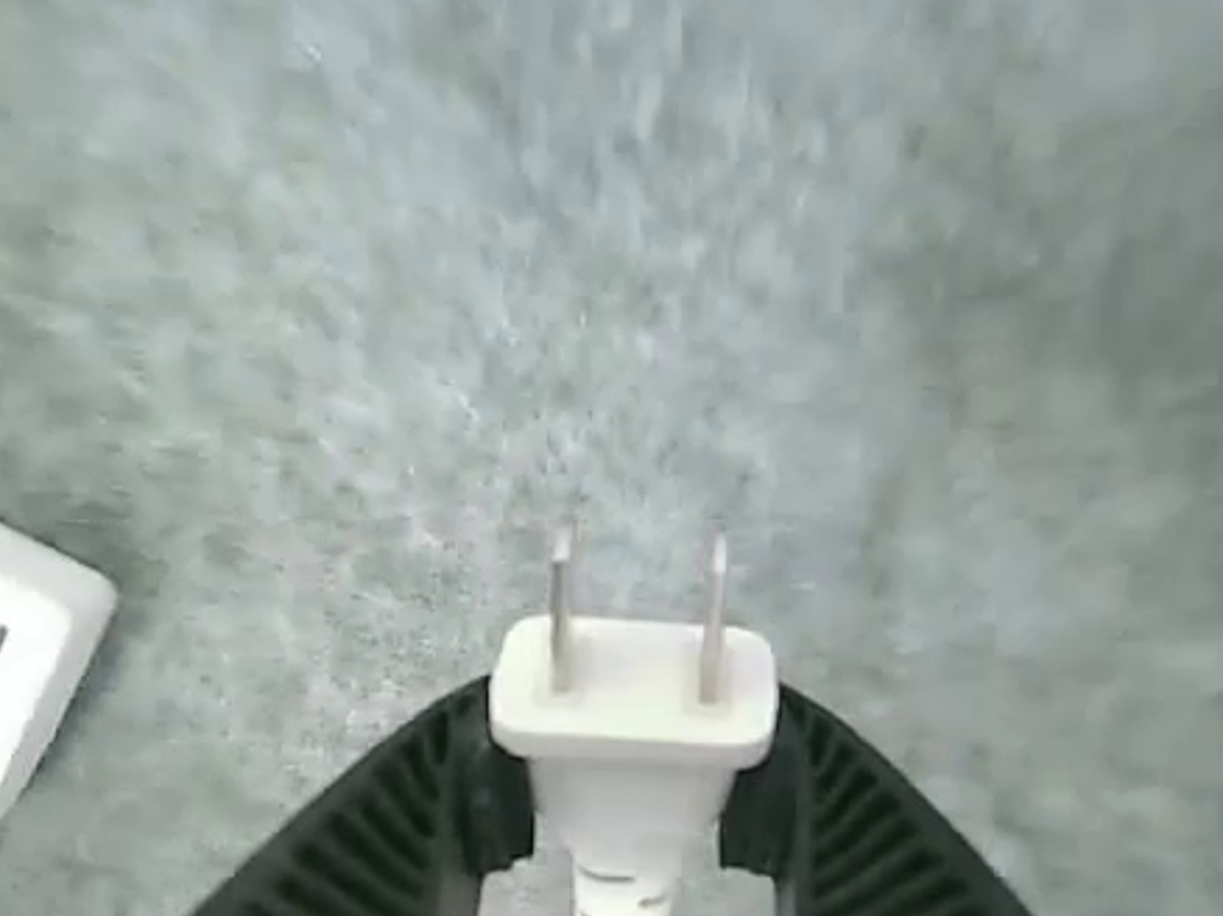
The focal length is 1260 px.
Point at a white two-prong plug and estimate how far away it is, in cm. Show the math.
Location: (635, 721)
Opposite edges: (497, 667), (729, 790)
Span in pixels = √((729 − 497)² + (790 − 667)²) = 263 px
True span ≈ 2.5 cm
Depth = focal length × true span / span in pixels = 1260 × 2.5 / 263 = 12.0 cm
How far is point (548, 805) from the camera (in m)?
0.123
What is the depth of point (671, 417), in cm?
21.5
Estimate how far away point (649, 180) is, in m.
0.206
